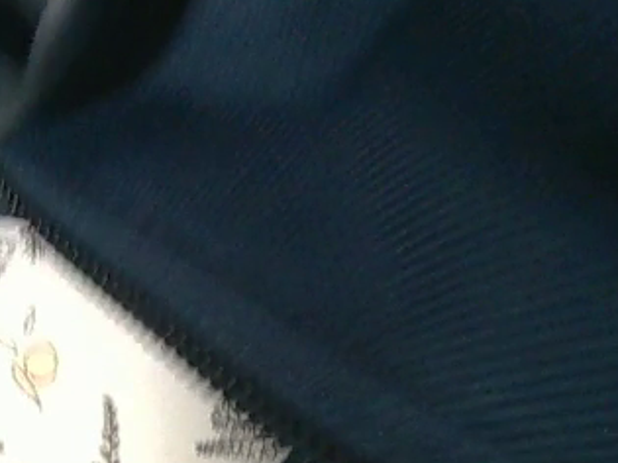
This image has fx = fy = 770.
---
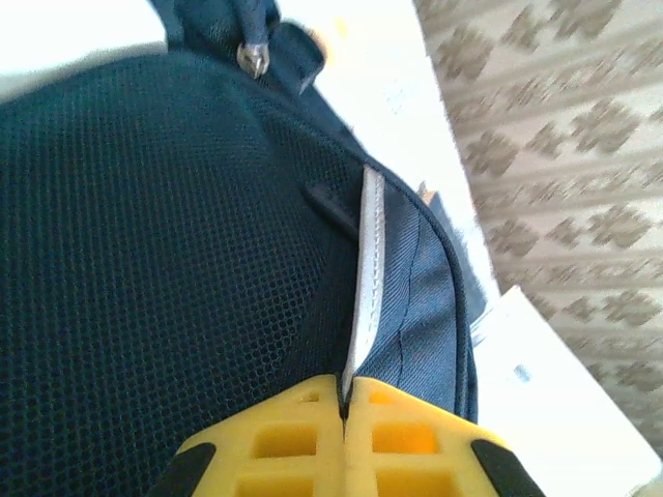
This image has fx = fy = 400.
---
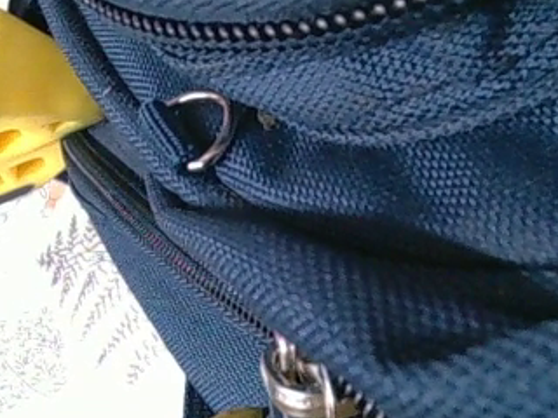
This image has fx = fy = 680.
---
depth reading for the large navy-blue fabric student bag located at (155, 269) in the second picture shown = 4.6 inches
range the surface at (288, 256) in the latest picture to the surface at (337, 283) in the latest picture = 0.3 inches
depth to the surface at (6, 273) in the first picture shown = 5.7 inches
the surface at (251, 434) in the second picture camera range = 2.6 inches
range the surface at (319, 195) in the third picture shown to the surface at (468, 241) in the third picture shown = 0.8 inches
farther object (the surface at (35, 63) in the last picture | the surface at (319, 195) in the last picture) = the surface at (35, 63) in the last picture
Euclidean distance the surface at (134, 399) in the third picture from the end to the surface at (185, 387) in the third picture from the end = 0.4 inches
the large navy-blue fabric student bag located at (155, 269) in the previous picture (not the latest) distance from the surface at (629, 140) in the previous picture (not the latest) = 22.6 inches
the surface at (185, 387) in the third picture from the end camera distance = 5.2 inches
